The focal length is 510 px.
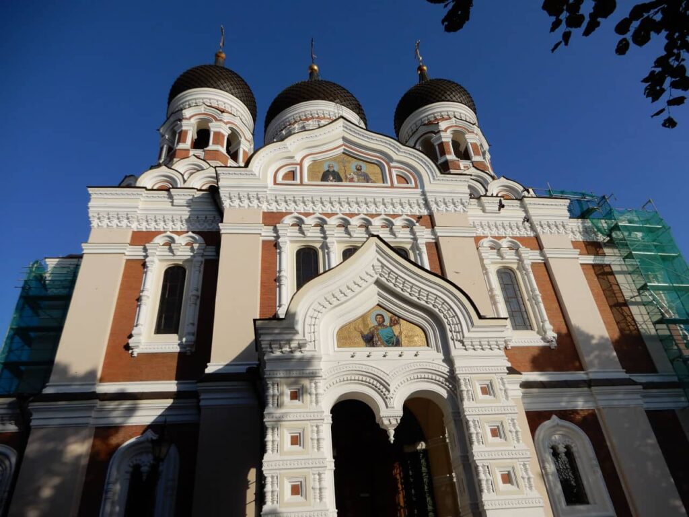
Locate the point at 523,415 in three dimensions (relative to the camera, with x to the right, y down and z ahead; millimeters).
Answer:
(3167, 2773, 8969)

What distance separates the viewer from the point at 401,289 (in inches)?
324

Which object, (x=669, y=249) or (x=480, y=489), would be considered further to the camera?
(x=669, y=249)

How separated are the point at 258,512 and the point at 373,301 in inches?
143

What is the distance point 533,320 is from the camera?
10820 mm

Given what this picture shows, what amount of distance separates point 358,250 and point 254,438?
11.5ft

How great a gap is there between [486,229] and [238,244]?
5.81m

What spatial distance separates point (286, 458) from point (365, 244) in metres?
3.54

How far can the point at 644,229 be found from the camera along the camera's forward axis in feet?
42.6

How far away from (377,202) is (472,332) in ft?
14.9

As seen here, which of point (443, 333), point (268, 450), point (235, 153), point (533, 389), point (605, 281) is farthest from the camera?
point (235, 153)

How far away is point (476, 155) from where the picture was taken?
1617 cm

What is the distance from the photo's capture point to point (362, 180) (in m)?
12.0

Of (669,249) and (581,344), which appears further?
(669,249)

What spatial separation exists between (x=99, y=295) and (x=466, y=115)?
1291 cm

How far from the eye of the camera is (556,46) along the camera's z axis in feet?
13.4

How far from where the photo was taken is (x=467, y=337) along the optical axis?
7.83 meters

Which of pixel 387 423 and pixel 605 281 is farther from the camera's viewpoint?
pixel 605 281

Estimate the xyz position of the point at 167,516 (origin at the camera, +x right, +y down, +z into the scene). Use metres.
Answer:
(-2.80, 4.08, 7.99)

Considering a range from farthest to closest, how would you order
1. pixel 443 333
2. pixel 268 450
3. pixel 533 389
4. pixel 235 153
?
pixel 235 153, pixel 533 389, pixel 443 333, pixel 268 450

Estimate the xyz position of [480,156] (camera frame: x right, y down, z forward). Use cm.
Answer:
(433, -326, 1616)

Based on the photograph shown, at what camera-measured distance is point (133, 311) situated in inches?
394

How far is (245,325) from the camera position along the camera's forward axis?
930cm
